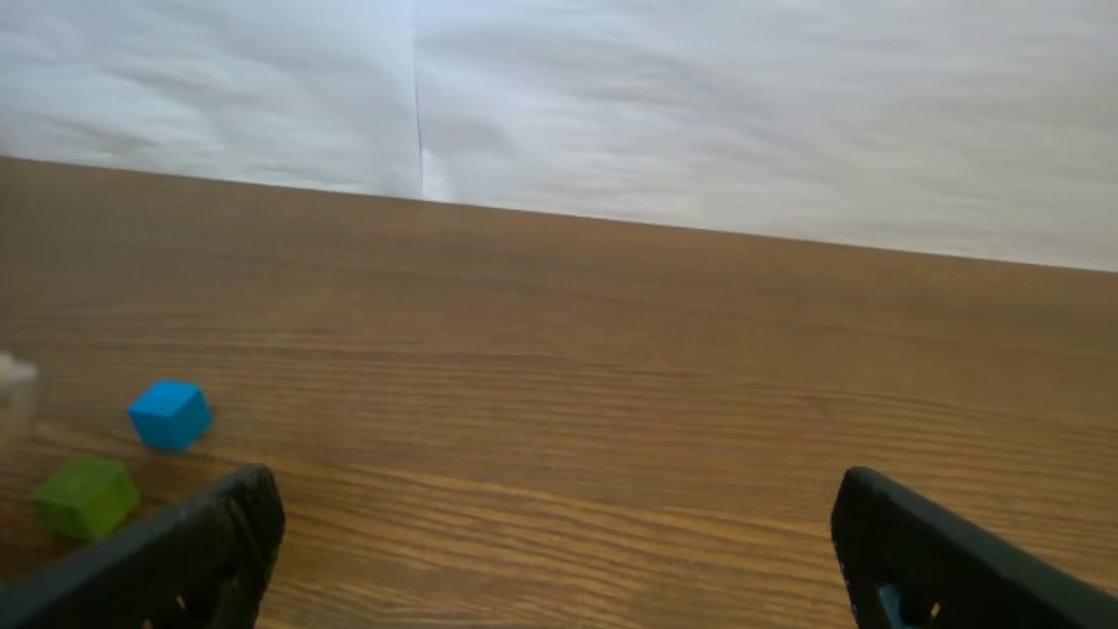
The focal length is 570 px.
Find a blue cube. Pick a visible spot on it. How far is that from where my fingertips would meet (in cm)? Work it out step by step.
Where the fingertips would meet: pixel (558, 496), depth: about 9.9 cm
Blue cube: pixel (170, 414), depth: about 31.2 cm
Forward = object depth - fingertip depth = 31.2 - 9.9 = 21.3 cm
Right of the fingertips: about -21.3 cm
Down from the fingertips: about 2.1 cm
Total distance = sqrt(forward^2 + right^2 + down^2) = sqrt(21.3^2 + (-21.3)^2 + 2.1^2) = 30.2 cm
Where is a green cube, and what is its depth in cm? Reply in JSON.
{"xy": [86, 498], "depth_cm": 25.8}
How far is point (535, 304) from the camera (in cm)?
47.4
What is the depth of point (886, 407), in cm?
38.6
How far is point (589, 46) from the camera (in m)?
0.541
